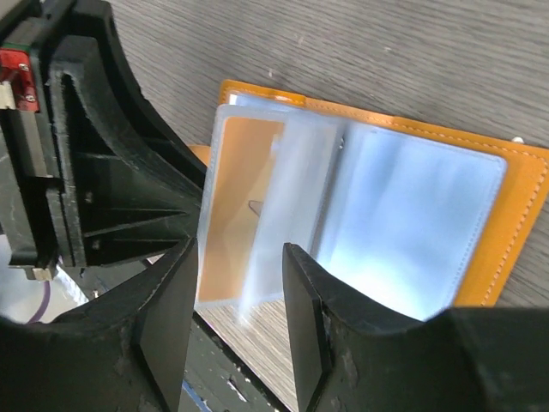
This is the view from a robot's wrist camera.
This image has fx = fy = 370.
Please report the left/right offset of the tan-orange bifold card holder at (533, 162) from the gripper.
[1] 10cm left
[2] 10cm right
Answer:
2
Camera-to-tan-orange bifold card holder range?
[1] 8cm
[2] 13cm
Answer:
2
